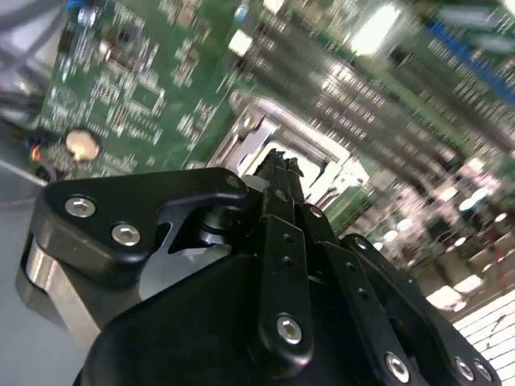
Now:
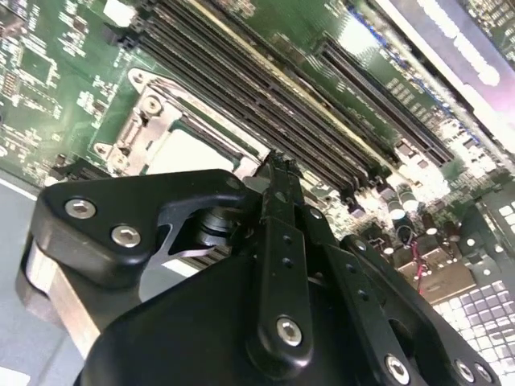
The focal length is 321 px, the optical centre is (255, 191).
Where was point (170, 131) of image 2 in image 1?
[265, 144]
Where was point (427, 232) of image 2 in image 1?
[496, 219]
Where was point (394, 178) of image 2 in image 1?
[462, 171]
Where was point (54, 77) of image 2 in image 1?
[159, 106]
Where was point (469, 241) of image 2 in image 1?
out of view
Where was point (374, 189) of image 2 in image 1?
[445, 182]
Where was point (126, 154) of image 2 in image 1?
hidden
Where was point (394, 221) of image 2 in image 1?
[462, 213]
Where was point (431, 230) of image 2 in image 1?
[500, 217]
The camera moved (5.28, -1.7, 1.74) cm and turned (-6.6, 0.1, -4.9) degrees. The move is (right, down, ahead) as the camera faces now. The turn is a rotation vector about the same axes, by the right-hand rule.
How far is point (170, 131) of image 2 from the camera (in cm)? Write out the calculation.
Match in image 1: (265, 144)
Lens distortion: small
With the camera's turn undone = (265, 144) rotated by (6.6, -0.1, 4.9) degrees = (270, 106)
Disparity in x = 270 − 170 = 100 px
Pixels from centre = 270 − 255 = 15 px
Depth = (focal length × move right − pixels from centre × move ahead) ÷ disparity = (321 × 5.28 − 15 × 1.74) ÷ 100 = (1694.88 − 26.1) ÷ 100 = 1668.78 ÷ 100 = 16.7 cm
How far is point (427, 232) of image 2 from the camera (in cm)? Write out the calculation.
Match in image 1: (496, 219)
Lens distortion: small
With the camera's turn undone = (496, 219) rotated by (6.6, -0.1, 4.9) degrees = (492, 202)
Disparity in x = 492 − 427 = 65 px
Pixels from centre = 492 − 255 = 237 px
Depth = (focal length × move right − pixels from centre × move ahead) ÷ disparity = (321 × 5.28 − 237 × 1.74) ÷ 65 = (1694.88 − 412.38) ÷ 65 = 1282.5 ÷ 65 = 19.7 cm
